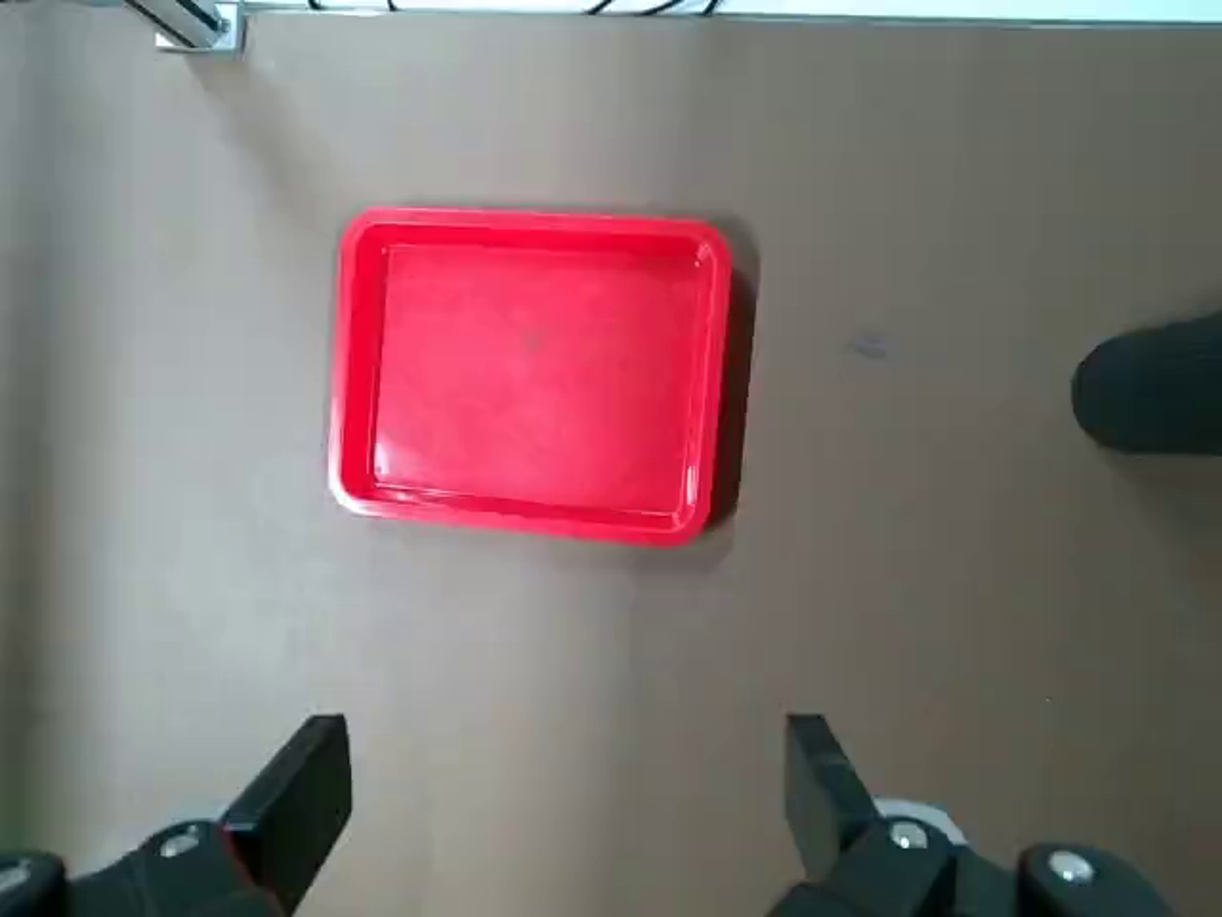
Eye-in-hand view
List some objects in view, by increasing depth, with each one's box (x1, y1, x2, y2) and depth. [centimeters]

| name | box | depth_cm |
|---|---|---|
| black cylindrical object | [1073, 313, 1222, 455] | 48.0 |
| red plastic tray | [328, 208, 731, 544] | 64.3 |

